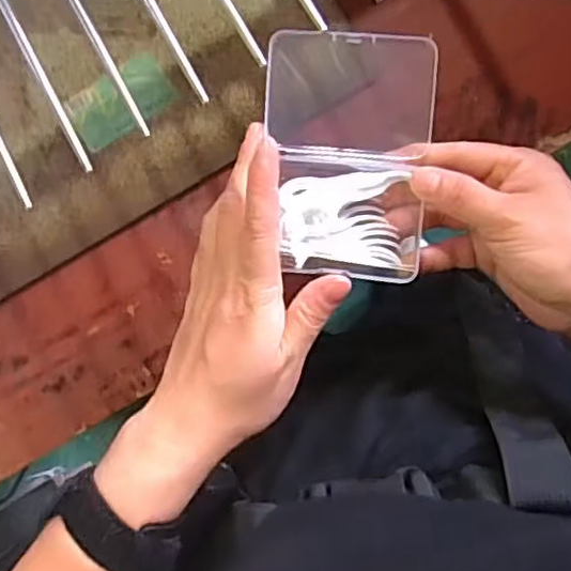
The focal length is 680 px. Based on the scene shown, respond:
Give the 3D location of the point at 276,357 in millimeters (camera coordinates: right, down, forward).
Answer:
(-4, 34, 327)

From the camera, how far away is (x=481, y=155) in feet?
1.073

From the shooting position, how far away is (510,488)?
0.286 m

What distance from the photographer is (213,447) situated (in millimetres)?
329

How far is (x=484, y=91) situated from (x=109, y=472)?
32.5cm

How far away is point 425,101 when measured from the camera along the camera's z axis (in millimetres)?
442

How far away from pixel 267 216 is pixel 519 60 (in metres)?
0.235

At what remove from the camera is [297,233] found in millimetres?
342

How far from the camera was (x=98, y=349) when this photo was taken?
467mm

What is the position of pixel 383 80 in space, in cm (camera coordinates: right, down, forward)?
(6.6, -13.8, 44.4)

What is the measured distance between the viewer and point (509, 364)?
380 millimetres

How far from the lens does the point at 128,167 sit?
17.91 inches

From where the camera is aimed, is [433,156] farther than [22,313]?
No

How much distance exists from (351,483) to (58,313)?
0.248 m

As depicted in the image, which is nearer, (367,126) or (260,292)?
(260,292)

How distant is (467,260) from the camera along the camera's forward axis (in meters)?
0.360

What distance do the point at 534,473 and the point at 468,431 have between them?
0.145 ft

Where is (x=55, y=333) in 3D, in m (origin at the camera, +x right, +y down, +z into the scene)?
(-0.153, 0.031, 0.468)

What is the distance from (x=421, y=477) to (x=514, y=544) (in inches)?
3.96

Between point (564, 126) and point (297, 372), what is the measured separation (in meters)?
0.255
